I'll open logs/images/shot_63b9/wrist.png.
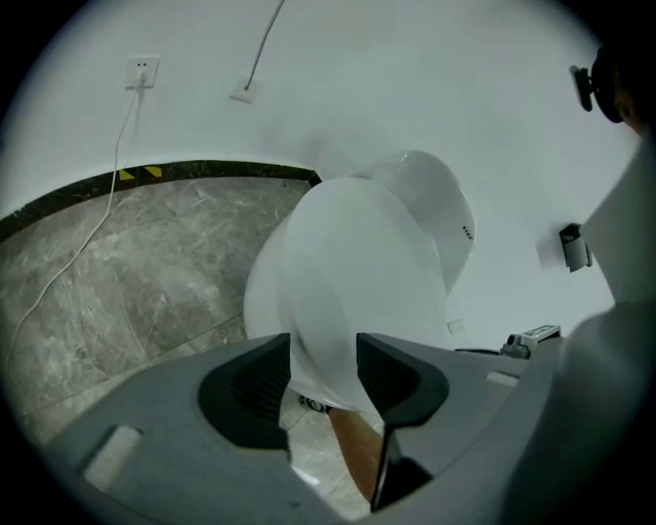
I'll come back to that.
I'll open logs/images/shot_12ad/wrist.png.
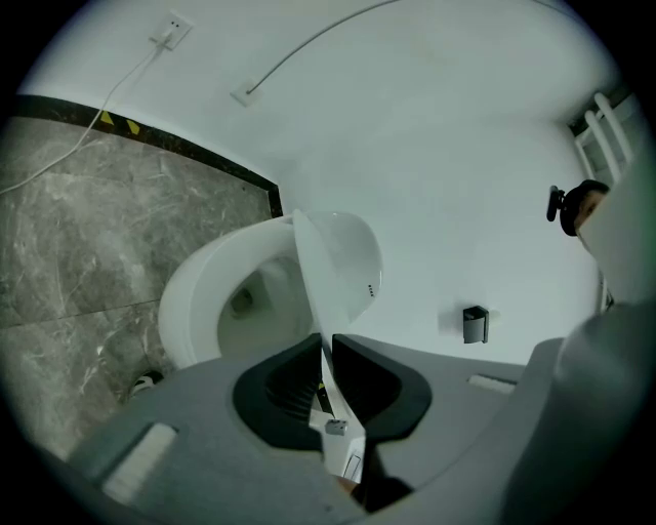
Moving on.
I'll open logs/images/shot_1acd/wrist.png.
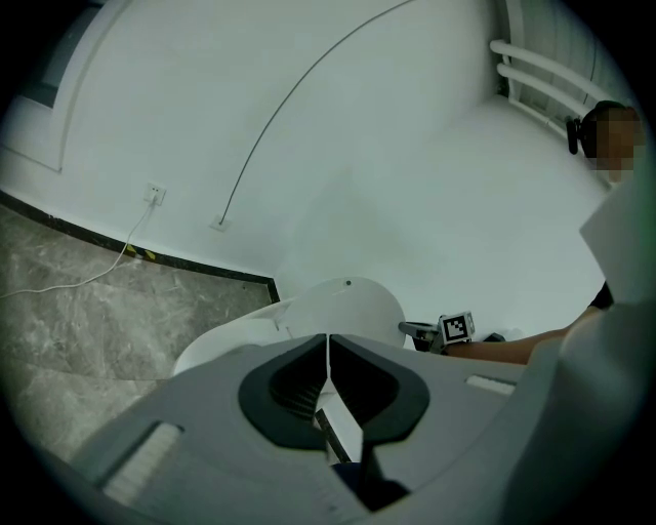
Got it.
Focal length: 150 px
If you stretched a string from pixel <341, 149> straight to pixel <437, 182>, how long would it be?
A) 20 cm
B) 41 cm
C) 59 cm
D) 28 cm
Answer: C
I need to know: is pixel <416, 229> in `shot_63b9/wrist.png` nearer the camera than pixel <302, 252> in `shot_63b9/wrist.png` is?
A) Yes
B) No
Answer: B
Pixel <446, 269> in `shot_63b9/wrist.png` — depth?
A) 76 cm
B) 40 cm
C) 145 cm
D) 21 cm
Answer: B
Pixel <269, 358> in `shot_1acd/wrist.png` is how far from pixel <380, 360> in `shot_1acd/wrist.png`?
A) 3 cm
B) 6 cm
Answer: B
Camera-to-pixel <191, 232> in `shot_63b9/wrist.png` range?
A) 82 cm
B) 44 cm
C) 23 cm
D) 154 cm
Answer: B
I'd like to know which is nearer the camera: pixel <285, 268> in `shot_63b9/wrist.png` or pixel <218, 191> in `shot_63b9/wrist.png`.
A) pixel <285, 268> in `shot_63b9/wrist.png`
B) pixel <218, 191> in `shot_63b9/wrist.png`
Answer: A
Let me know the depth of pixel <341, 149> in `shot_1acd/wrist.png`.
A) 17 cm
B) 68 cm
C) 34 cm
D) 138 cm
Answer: B
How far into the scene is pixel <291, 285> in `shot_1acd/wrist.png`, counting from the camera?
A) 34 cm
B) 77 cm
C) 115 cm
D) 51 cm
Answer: C
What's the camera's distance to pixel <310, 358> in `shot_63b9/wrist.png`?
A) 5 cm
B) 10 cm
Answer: B
